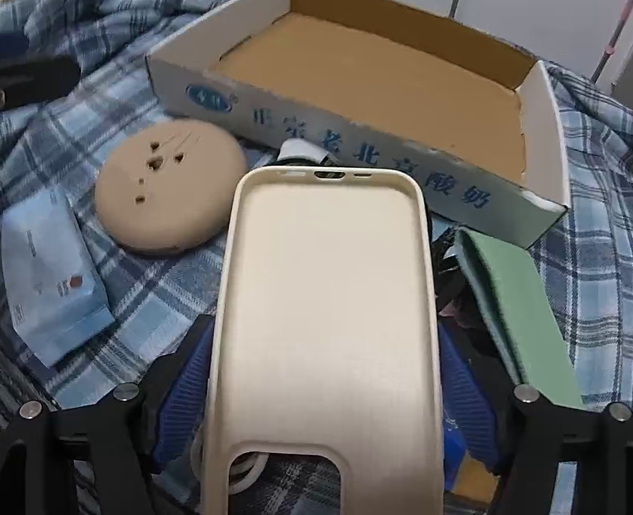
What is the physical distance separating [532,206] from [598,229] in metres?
0.082

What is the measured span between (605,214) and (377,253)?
0.178 meters

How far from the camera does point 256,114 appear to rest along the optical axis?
0.169m

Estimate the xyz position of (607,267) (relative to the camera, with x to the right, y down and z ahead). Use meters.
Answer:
(0.171, 0.010, 0.160)

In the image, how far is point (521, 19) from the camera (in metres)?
0.902

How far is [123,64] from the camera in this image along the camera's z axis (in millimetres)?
230

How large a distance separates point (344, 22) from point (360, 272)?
0.859ft

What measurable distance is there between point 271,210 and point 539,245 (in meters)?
0.152

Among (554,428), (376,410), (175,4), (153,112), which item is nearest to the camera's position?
(554,428)

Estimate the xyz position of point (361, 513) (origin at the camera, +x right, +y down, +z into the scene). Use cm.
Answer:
(1.3, 7.5, 8.4)

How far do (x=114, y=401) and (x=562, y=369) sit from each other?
16.5cm

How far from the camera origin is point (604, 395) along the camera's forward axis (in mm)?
124

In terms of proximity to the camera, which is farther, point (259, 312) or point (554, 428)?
point (259, 312)

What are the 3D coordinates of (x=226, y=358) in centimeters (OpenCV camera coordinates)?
(-2.8, 3.2, 10.7)

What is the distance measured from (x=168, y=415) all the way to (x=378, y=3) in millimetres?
319

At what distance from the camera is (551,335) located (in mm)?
134

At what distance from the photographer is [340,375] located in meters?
0.107

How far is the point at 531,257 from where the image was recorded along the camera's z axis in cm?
16.5

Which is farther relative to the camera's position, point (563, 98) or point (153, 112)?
point (563, 98)

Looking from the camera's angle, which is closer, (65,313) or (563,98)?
(65,313)

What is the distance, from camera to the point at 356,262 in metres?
0.125

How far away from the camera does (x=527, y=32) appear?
36.53 inches

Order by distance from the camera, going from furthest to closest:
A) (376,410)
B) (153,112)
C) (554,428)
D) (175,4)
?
(175,4), (153,112), (376,410), (554,428)
